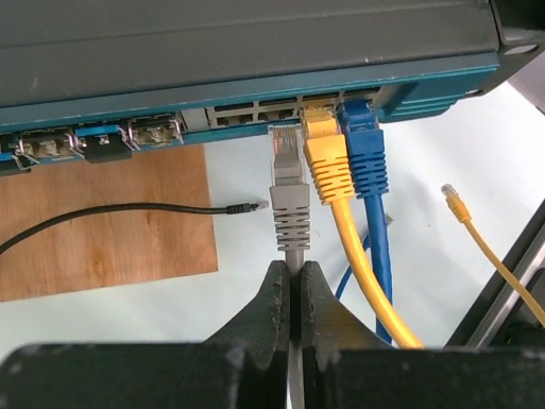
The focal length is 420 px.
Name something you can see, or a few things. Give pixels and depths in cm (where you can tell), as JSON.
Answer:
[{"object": "grey cable", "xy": [290, 222]}, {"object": "loose yellow plug", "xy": [453, 201], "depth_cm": 39.9}, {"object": "seated yellow plug", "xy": [325, 148], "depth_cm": 14.1}, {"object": "brown wooden board", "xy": [86, 222], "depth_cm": 40.2}, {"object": "grey plug", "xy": [286, 158], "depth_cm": 13.4}, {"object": "loose black cable", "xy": [139, 206]}]

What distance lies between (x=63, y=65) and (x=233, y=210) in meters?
0.31

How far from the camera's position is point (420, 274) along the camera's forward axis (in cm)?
44.4

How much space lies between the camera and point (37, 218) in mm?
396

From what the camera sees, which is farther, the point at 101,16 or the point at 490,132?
the point at 490,132

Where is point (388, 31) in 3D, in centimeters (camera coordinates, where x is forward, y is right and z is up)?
(12.4, 3.5, 5.2)

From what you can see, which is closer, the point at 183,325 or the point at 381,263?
the point at 381,263

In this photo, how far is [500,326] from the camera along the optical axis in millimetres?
438

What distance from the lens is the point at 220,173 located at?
439 mm

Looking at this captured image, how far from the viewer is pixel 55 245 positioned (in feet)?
1.30

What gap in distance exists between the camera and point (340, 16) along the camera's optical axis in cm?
12.4

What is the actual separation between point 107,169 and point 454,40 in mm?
358

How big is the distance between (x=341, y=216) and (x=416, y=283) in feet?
1.11

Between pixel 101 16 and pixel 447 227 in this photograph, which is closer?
pixel 101 16

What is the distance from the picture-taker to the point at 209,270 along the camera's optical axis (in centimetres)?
41.3

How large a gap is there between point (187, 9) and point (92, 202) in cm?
32.4

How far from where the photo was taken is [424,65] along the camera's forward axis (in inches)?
4.91

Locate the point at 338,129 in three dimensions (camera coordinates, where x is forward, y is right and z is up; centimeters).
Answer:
(14.6, 2.3, 2.6)
